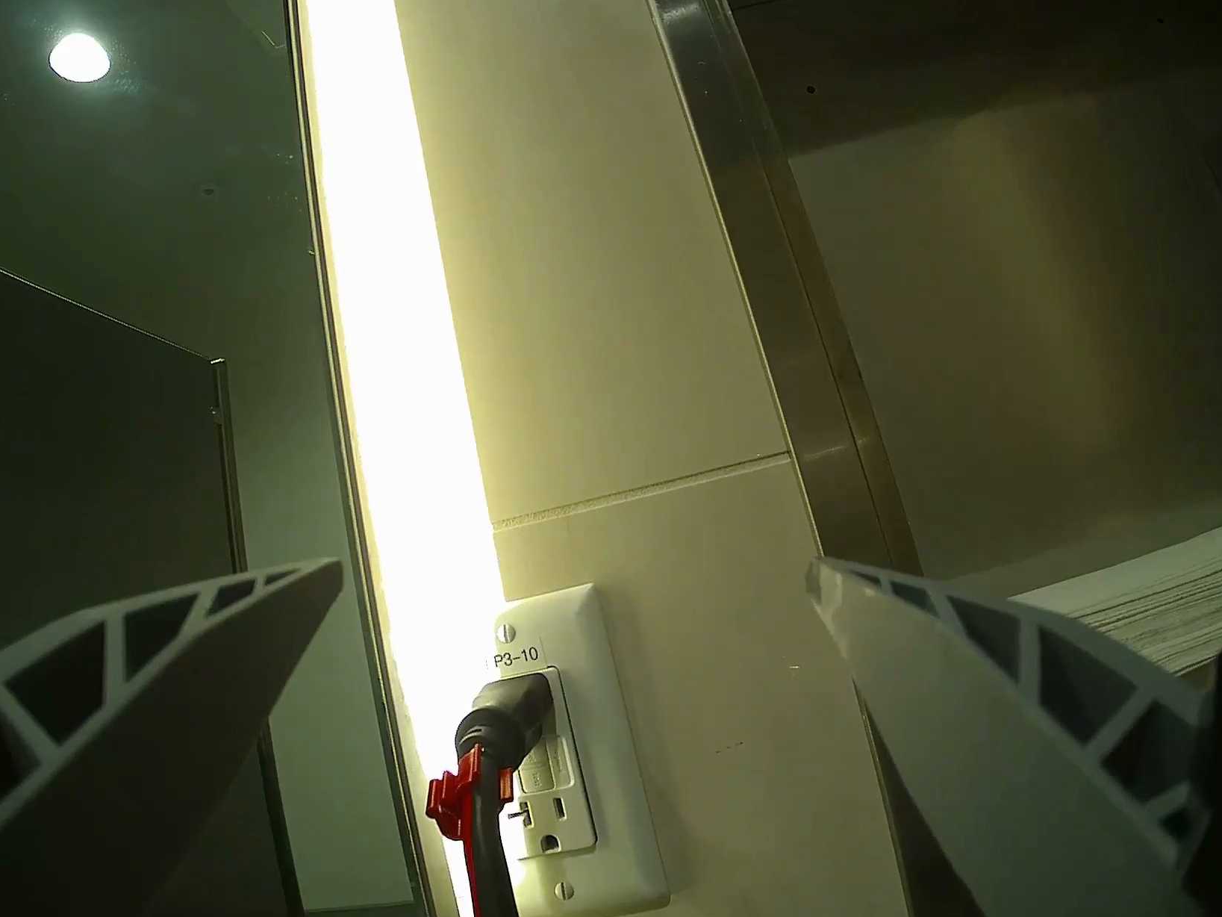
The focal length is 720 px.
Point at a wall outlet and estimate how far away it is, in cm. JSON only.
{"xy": [581, 845], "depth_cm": 25.2}
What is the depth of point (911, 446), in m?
0.276
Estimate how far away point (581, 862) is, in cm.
25.3
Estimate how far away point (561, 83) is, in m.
0.331
